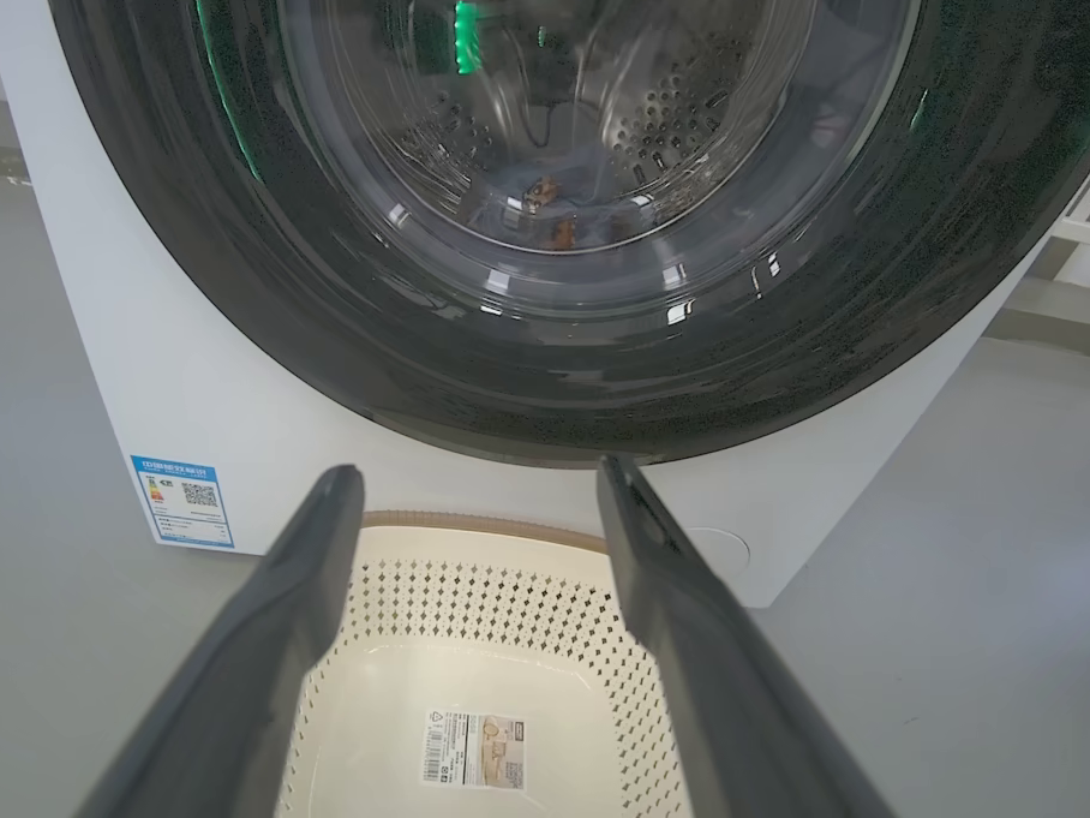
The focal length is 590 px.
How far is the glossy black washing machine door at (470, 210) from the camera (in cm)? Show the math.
Physical size ~ 45.6 cm
Edge pixels: (141, 210), (1060, 210)
Apparent size = 1060 - 141 = 919 px
Depth = focal length * physical size / apparent size = 590 * 45.6 / 919 = 29.3 cm
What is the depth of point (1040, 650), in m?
0.59
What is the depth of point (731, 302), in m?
0.34
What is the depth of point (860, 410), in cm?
40.5
